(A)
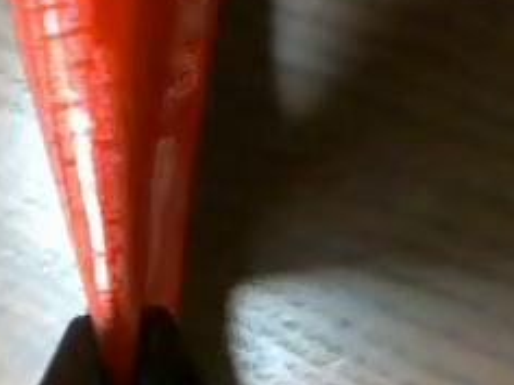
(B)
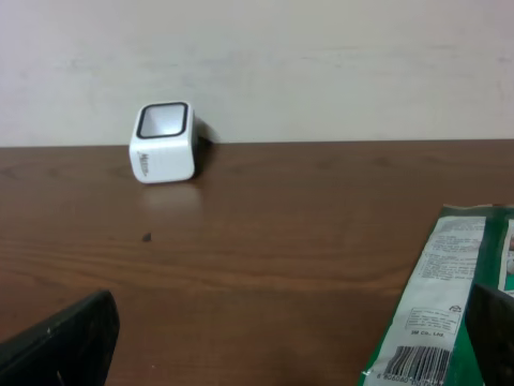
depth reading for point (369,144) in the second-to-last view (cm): 9
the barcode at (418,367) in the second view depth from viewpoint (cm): 21
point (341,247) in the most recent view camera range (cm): 36
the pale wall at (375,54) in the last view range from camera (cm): 52
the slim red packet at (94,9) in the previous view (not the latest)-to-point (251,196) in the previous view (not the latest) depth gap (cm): 3
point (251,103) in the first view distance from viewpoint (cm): 9
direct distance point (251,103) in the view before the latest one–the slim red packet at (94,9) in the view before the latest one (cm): 3
